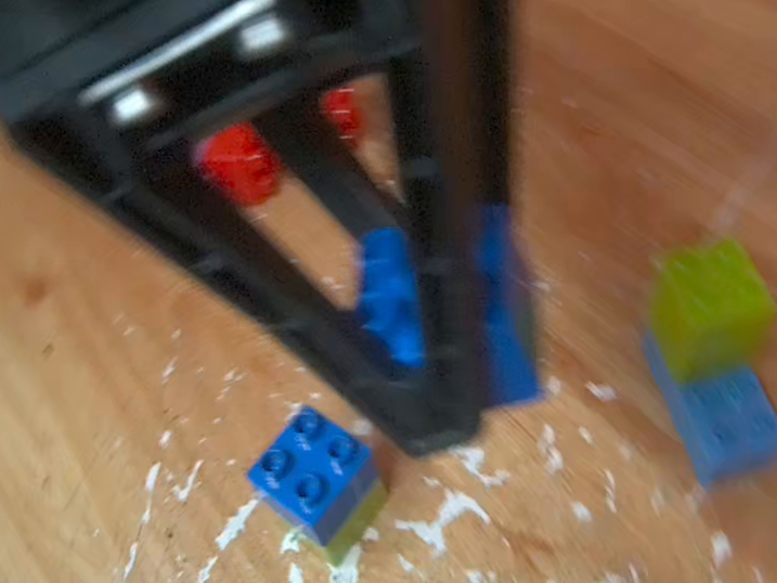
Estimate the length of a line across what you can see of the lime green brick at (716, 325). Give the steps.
Physical size ≈ 4.7 cm
Opposite edges: (685, 249), (734, 367)
Apparent size = √((734 - 685)² + (367 - 249)²) = 128 px
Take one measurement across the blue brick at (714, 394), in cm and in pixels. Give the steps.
Physical size ≈ 3.6 cm
Opposite edges: (670, 414), (757, 376)
Apparent size = √((757 - 670)² + (414 - 376)²) = 95 px
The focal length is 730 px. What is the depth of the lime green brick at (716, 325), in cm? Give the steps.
Distance = focal length × physical size / apparent size = 730 × 4.7 / 128 = 26.8 cm
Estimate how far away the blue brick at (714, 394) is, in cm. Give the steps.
Distance = focal length × physical size / apparent size = 730 × 3.6 / 95 = 27.7 cm
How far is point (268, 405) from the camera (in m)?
0.31
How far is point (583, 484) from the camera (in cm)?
28.5
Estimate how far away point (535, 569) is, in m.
0.27
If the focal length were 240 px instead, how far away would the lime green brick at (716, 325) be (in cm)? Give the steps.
Distance = focal length × physical size / apparent size = 240 × 4.7 / 128 = 8.8 cm
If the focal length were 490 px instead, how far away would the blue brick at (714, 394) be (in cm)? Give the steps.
Distance = focal length × physical size / apparent size = 490 × 3.6 / 95 = 18.6 cm
